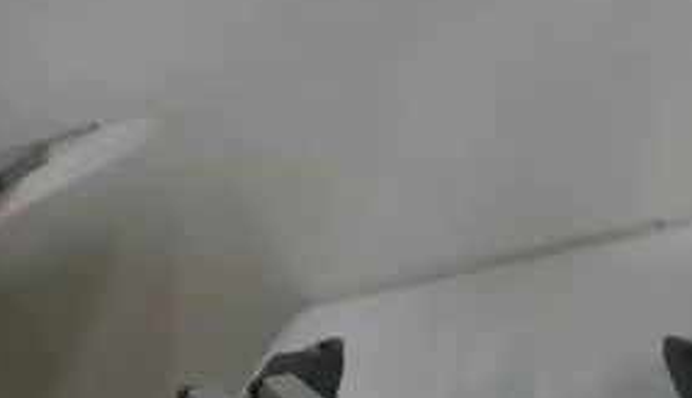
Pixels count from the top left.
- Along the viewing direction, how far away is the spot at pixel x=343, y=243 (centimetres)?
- 73.4 centimetres
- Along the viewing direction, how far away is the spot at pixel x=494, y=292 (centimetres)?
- 64.3 centimetres
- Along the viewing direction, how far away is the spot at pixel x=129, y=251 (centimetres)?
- 78.9 centimetres
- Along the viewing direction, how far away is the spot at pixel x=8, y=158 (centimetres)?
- 57.7 centimetres
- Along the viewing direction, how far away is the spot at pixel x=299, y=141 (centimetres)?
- 71.4 centimetres
